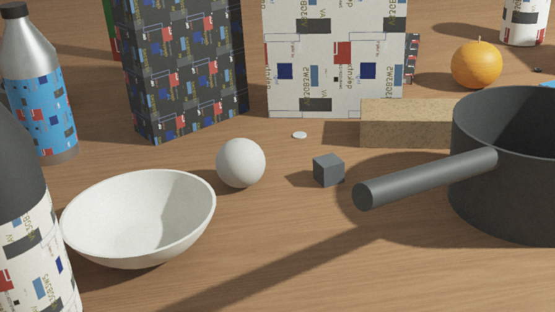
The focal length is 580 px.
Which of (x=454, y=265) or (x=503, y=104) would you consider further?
(x=503, y=104)

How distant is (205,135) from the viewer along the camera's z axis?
2.563 feet

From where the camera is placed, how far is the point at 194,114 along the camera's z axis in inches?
30.85

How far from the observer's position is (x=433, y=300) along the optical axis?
48.8 centimetres

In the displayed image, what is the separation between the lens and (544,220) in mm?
524

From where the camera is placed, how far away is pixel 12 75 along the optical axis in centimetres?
67.2

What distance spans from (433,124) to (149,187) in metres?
0.34

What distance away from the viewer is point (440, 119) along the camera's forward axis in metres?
0.70

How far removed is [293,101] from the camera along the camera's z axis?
801 millimetres

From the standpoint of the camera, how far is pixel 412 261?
1.748 ft

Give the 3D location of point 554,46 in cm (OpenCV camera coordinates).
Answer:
(48.5, -19.2, 101.0)

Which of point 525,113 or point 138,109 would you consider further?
point 138,109

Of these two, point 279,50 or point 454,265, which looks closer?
point 454,265

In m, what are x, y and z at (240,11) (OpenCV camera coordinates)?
(-0.049, -0.194, 0.771)

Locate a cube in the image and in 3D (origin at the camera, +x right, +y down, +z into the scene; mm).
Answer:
(328,170), at (57, 16, 641)

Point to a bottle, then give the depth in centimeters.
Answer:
(36, 86), 68.2 centimeters

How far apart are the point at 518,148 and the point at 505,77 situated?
270 millimetres

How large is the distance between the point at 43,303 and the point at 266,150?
386 millimetres

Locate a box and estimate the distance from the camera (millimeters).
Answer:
(406, 122), 702 millimeters

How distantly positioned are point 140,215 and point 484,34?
2.537ft

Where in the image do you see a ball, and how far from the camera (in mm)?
[240, 163], 625 mm
